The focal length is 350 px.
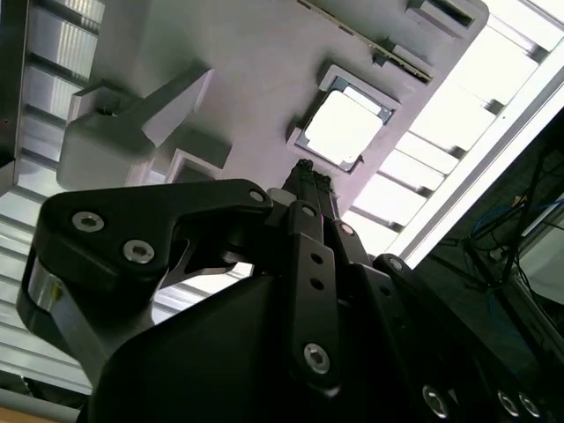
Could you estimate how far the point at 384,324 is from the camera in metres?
0.079

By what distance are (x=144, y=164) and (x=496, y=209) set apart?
1366 millimetres

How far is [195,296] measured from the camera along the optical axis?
363mm

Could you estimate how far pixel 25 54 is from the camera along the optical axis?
9.11 inches

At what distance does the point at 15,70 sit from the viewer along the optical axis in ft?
0.762

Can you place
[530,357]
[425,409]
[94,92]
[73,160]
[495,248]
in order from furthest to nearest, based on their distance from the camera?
1. [530,357]
2. [495,248]
3. [94,92]
4. [73,160]
5. [425,409]

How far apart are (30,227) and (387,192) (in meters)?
0.327

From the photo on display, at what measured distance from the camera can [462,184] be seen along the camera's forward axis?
0.284 metres

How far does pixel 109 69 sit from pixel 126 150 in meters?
0.156

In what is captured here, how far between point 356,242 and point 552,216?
1.289 meters

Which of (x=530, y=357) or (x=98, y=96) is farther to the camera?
(x=530, y=357)

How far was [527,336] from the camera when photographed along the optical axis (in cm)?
87.4

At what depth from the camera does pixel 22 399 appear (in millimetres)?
785

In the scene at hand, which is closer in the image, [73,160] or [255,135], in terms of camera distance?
[73,160]

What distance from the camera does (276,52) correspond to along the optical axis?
231 millimetres

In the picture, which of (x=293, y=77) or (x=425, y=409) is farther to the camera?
(x=293, y=77)

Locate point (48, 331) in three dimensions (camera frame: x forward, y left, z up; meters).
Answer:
(0.080, 0.054, -0.028)

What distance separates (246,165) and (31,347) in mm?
369

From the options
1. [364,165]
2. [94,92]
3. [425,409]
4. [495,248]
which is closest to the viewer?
[425,409]

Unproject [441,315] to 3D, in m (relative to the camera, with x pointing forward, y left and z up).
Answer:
(0.100, -0.047, -0.031)

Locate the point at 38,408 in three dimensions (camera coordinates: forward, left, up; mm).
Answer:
(782, 548, -450)

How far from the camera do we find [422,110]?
253 millimetres
